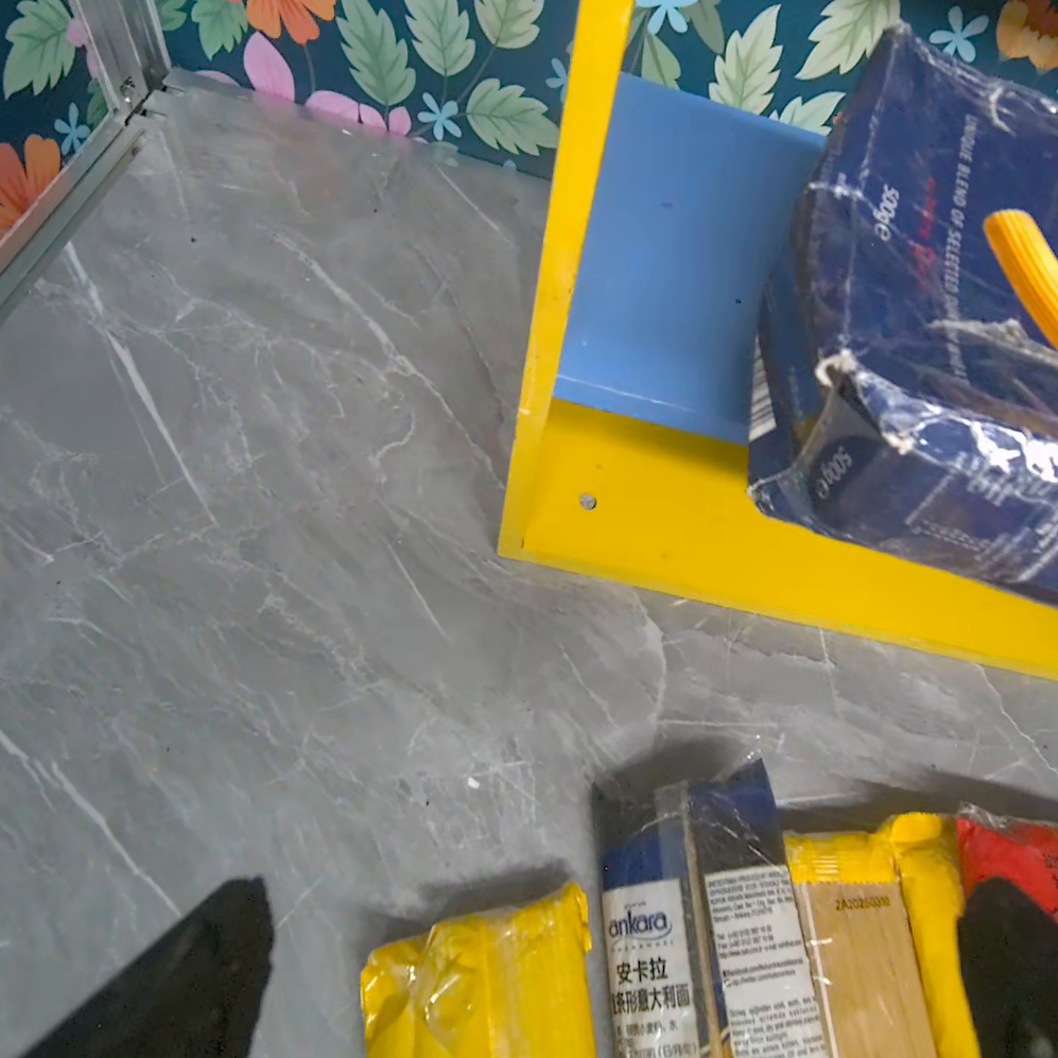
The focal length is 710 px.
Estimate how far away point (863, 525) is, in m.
0.19
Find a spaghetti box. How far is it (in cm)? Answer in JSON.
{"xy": [1056, 283], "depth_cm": 20.7}
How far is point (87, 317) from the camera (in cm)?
39.9
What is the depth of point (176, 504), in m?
0.36
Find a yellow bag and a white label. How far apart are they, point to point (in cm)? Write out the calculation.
Yellow bag: pixel (475, 1000), depth ≈ 26.4 cm
White label: pixel (759, 938), depth ≈ 28.3 cm
Gap in the image plane ≈ 10.9 cm
Depth gap = 28.3 - 26.4 = 1.9 cm
Straight-line distance = √(gap in the image plane² + depth gap²) = √(10.9² + 1.9²) = 11.1 cm
